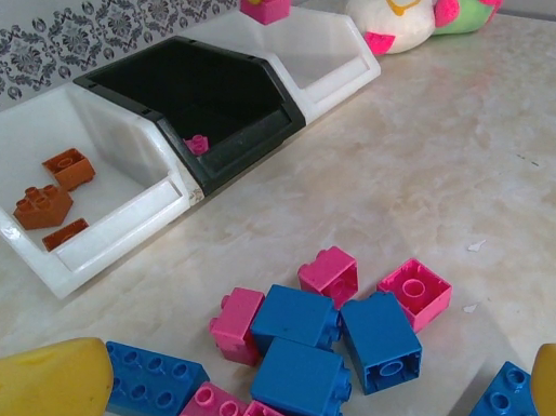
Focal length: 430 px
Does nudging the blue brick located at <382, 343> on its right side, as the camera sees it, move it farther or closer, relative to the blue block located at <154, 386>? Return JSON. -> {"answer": "closer"}
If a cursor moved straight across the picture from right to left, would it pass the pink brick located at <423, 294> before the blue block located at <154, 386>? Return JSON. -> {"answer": "yes"}
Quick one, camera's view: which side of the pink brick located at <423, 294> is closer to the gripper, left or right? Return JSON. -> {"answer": "left"}
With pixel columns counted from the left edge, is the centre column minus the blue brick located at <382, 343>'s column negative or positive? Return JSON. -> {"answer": "negative"}
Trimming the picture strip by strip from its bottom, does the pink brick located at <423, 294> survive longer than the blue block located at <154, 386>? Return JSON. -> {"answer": "yes"}
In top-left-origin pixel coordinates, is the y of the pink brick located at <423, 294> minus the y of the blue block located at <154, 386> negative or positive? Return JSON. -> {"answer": "negative"}
